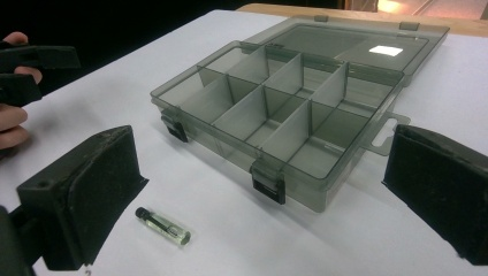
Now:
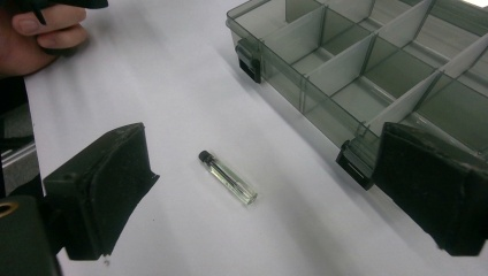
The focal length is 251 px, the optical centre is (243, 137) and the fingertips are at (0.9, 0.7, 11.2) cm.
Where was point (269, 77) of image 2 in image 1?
[195, 136]
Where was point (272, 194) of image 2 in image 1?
[204, 231]
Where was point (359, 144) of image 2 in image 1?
[261, 165]
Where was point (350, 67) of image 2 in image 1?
[253, 113]
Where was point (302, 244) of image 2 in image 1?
[235, 268]
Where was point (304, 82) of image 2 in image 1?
[213, 129]
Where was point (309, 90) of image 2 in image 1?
[218, 135]
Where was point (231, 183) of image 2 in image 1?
[166, 229]
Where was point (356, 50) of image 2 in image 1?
[251, 98]
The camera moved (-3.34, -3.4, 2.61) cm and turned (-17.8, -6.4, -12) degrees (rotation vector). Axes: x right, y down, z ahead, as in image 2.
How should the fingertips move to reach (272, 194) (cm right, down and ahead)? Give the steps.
In image 1: (204, 231)
Lens distortion: small
Without the rotation = (204, 231) rotated by (17.8, 6.4, 12) degrees = (224, 142)
Parallax in y = 142 - 194 = -52 px
Pixels from centre = 142 - 137 = 5 px
Depth = (focal length · move down - pixels from centre · move ahead) / parallax = (251 · (-3.4) - 5 · 2.61) / (-52) = (-853.4 - 13.05) / (-52) = -866.45 / (-52) = 16.7 cm
Right of the camera = (x - centre x) · depth / focal length = (272 - 243) · 16.7 / 251 = 1.9 cm
Down from the camera = (y - centre y) · depth / focal length = (194 - 137) · 16.7 / 251 = 3.8 cm
Offset = (right, down, depth) - fingertips = (1.9, 3.8, 16.7) - (0.9, 0.7, 11.2) = (1.0, 3.1, 5.5) cm
Between the fingers? no
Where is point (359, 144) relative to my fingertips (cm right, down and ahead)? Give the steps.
In image 1: (261, 165)
Lens distortion: small
Without the rotation = (261, 165) rotated by (17.8, 6.4, 12) degrees = (292, 93)
Parallax in x = 292 - 359 = -67 px
Pixels from centre = 292 - 243 = 49 px
Depth = (focal length · move right - pixels from centre · move ahead) / parallax = (251 · (-3.34) - 49 · 2.61) / (-67) = (-838.34 - 127.89) / (-67) = -966.23 / (-67) = 14.4 cm
Right of the camera = (x - centre x) · depth / focal length = (359 - 243) · 14.4 / 251 = 6.7 cm
Down from the camera = (y - centre y) · depth / focal length = (144 - 137) · 14.4 / 251 = 0.4 cm
Offset = (right, down, depth) - fingertips = (6.7, 0.4, 14.4) - (0.9, 0.7, 11.2) = (5.8, -0.3, 3.2) cm
Between the fingers? no
